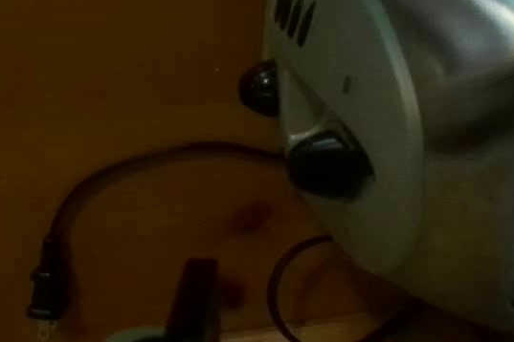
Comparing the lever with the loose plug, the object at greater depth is the loose plug.
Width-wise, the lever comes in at 25 millimetres.
